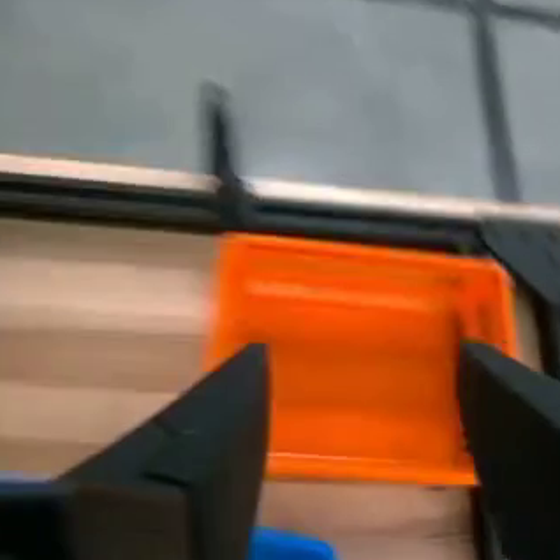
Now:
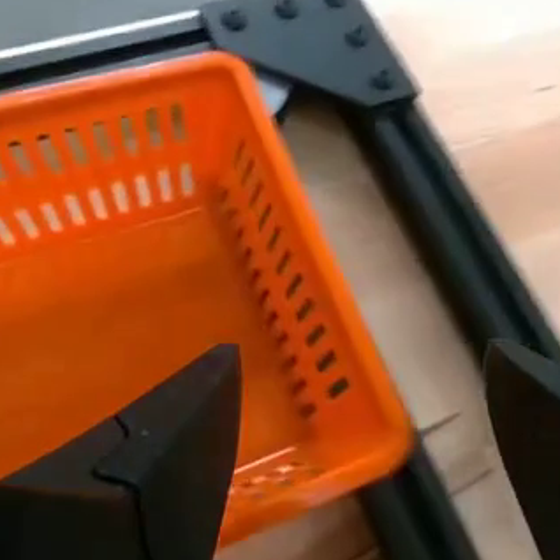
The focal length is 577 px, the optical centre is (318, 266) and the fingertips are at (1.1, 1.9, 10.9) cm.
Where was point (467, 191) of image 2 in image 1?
out of view
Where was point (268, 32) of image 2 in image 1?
[512, 244]
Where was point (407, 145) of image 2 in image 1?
out of view
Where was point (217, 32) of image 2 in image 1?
[486, 235]
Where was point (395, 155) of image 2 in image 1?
[556, 336]
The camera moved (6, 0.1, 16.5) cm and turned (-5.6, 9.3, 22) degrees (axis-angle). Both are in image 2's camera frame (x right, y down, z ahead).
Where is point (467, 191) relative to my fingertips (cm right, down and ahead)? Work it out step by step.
Same point in image 1: out of view, so can't triangulate
Depth ≈ 20.0 cm
Right of the camera = (x - centre x) · depth / focal length = (467 - 318) · 20.0 / 577 = 5.2 cm
Down from the camera = (y - centre y) · depth / focal length = (191 - 266) · 20.0 / 577 = -2.6 cm
From the fingertips = (right, down, depth) - fingertips = (5.2, -2.6, 20.0) - (1.1, 1.9, 10.9) = (4.1, -4.5, 9.1) cm
Between the fingers? no
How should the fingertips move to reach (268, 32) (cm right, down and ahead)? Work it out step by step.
Same point in image 1: (512, 244)
Lens distortion: small
Without the rotation = (512, 244) rotated by (5.6, -9.3, -22) degrees = (384, 138)
Disparity in x = 384 - 268 = 116 px
Pixels from centre = 384 - 318 = 66 px
Depth = (focal length · move right - pixels from centre · move ahead) / disparity = (577 · 6 - 66 · 16.5) / 116 = (3462 - 1089) / 116 = 2373 / 116 = 20.5 cm
Right of the camera = (x - centre x) · depth / focal length = (268 - 318) · 20.5 / 577 = -1.8 cm
Down from the camera = (y - centre y) · depth / focal length = (32 - 266) · 20.5 / 577 = -8.3 cm
From the fingertips = (right, down, depth) - fingertips = (-1.8, -8.3, 20.5) - (1.1, 1.9, 10.9) = (-2.9, -10.2, 9.6) cm
Between the fingers? no
